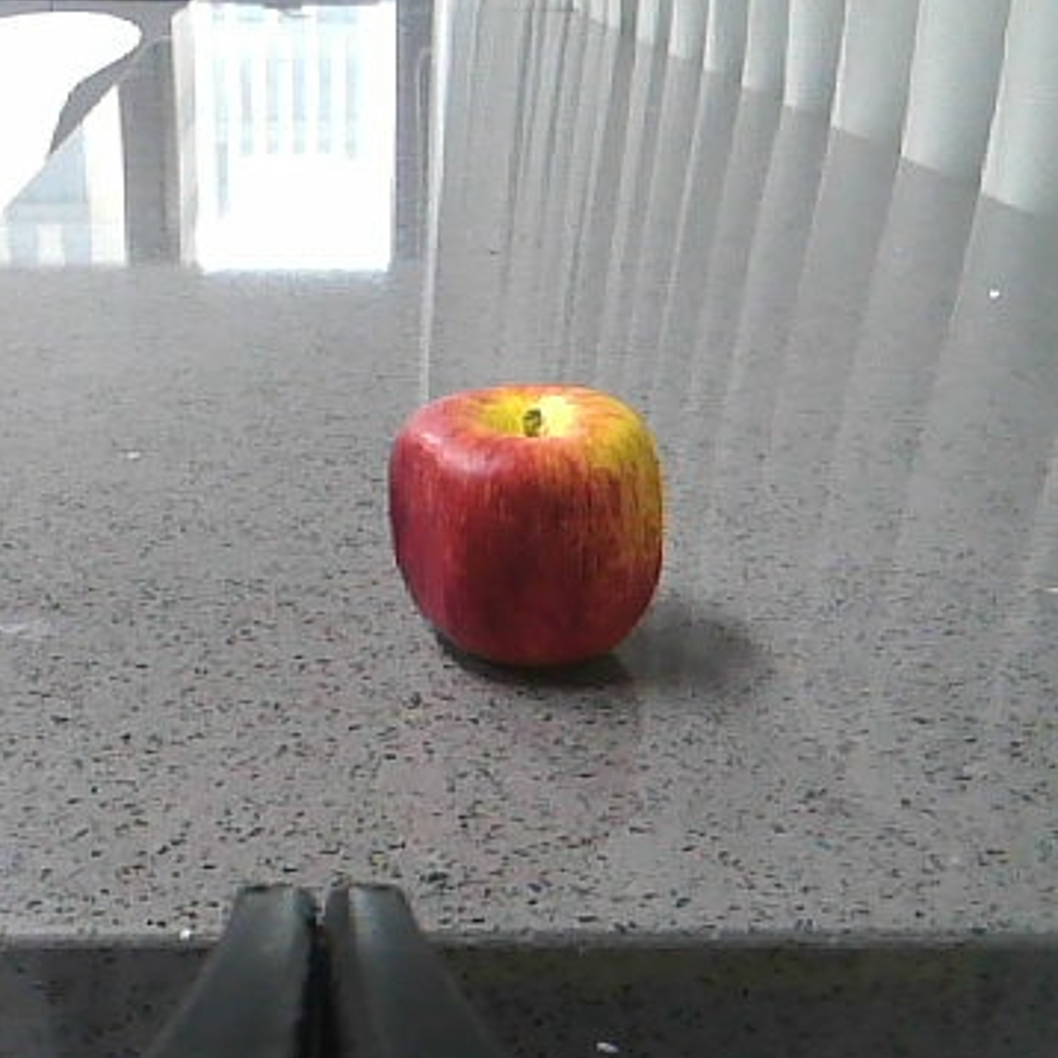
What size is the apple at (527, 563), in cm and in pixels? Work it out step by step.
Real size ≈ 7.5 cm
Opposite edges: (527, 385), (527, 666)
Size in the image = 666 - 385 = 281 px
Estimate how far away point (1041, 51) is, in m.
0.955
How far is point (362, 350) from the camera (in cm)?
65.9
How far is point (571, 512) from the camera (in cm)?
35.1
